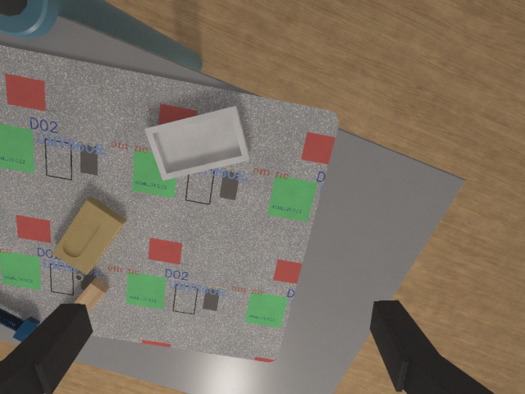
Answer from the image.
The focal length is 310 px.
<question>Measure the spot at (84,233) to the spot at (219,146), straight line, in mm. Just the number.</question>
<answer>241</answer>
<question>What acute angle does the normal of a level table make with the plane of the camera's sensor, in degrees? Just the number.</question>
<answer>71</answer>
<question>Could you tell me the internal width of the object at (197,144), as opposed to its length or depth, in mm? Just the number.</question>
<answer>55</answer>
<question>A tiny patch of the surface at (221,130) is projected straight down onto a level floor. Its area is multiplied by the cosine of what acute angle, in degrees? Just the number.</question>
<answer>0</answer>
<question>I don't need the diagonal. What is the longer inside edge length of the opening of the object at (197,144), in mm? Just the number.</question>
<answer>106</answer>
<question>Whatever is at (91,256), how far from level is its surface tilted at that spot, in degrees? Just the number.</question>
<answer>0</answer>
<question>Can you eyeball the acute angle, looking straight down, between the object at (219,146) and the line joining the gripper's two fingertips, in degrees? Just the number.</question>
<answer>13</answer>
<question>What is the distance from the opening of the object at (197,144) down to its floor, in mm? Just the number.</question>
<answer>8</answer>
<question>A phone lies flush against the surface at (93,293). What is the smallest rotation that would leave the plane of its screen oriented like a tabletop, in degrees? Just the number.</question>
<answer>0</answer>
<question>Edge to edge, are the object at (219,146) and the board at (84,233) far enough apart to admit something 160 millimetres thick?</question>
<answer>No</answer>
